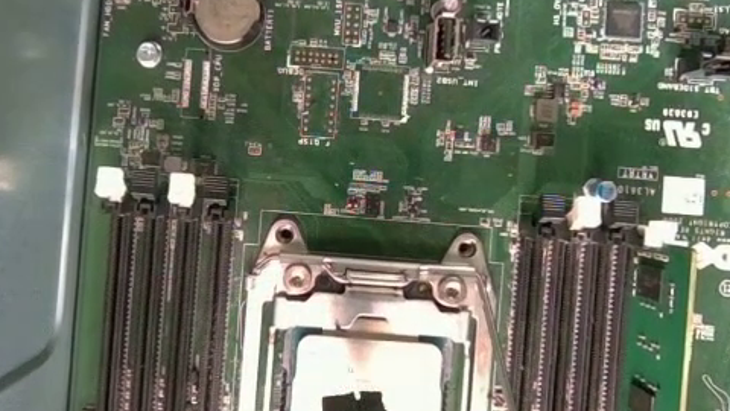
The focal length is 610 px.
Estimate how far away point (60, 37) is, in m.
0.167
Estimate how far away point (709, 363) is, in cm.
18.5
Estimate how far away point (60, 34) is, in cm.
16.7
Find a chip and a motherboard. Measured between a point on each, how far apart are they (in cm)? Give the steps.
Chip: at (624, 14), depth ~ 18.6 cm
Motherboard: at (368, 139), depth ~ 18.6 cm
Gap in the image plane ~ 8.8 cm
Depth gap = 18.6 - 18.6 = 0.0 cm
Distance = sqrt(gap in the image plane**2 + depth gap**2) = sqrt(8.8**2 + 0.0**2) = 8.8 cm
